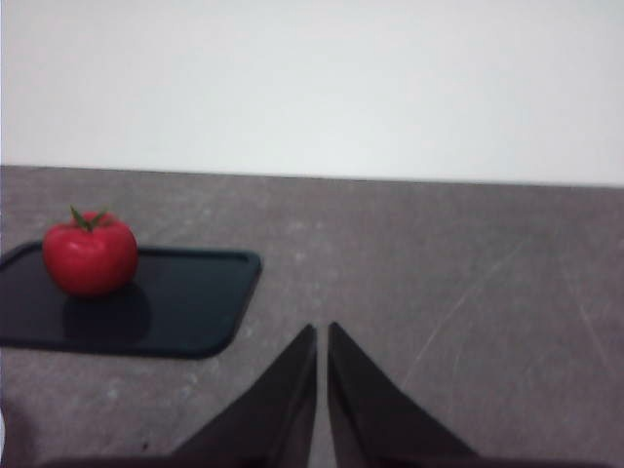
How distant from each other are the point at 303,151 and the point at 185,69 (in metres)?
0.215

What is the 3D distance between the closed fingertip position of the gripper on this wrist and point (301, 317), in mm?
266

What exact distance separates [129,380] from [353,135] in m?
0.495

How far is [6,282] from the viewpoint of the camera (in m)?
0.425

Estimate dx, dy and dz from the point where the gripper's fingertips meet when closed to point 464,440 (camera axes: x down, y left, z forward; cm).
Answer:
(10.0, -8.9, 15.2)

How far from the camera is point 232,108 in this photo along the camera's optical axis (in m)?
0.687

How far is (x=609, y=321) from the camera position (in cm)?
38.6

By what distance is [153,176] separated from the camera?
27.82 inches

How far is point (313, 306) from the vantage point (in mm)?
399

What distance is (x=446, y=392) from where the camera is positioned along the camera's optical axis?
310 mm

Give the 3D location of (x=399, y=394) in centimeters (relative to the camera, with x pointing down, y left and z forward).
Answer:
(3.1, -1.5, 8.5)

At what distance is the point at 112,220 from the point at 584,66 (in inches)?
25.80

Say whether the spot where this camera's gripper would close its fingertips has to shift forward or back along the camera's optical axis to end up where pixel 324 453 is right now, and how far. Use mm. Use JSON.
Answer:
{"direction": "forward", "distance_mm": 142}

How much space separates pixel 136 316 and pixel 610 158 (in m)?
0.706

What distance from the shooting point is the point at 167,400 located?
0.989 feet

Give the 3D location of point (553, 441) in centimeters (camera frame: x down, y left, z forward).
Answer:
(13.0, -14.5, 27.5)

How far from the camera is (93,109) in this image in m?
0.701

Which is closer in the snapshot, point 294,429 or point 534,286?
point 294,429

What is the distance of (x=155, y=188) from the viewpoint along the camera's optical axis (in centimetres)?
66.1

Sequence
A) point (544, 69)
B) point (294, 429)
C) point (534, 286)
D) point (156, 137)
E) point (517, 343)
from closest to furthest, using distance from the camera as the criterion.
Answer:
point (294, 429) < point (517, 343) < point (534, 286) < point (544, 69) < point (156, 137)

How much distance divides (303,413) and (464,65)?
653 mm

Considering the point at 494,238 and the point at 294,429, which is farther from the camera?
the point at 494,238

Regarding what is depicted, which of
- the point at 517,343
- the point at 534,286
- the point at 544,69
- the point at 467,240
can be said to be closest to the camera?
the point at 517,343

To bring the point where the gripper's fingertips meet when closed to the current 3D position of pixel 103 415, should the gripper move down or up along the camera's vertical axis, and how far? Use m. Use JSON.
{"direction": "down", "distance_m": 0.090}

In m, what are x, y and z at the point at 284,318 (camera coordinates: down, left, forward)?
(0.075, 0.031, 0.383)

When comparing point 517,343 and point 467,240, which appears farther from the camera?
point 467,240
